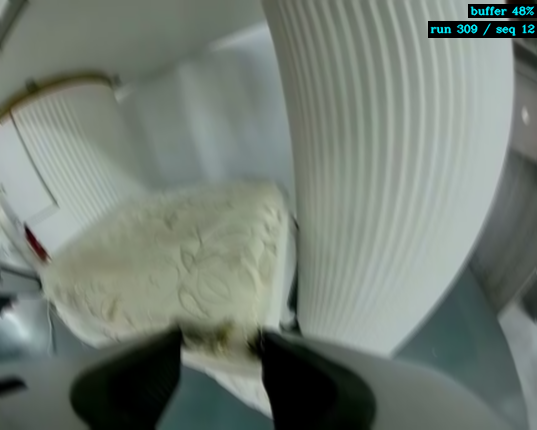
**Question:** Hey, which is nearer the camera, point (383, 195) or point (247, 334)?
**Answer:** Point (247, 334).

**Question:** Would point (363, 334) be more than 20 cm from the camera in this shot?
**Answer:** Yep.

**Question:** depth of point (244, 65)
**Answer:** 51.2 cm.

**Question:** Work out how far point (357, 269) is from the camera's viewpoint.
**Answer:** 21.6 cm.

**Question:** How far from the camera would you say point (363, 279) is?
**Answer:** 21.6 cm.

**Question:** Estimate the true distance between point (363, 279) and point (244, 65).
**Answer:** 64.2 cm.

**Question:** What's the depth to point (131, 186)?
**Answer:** 39.7 cm.

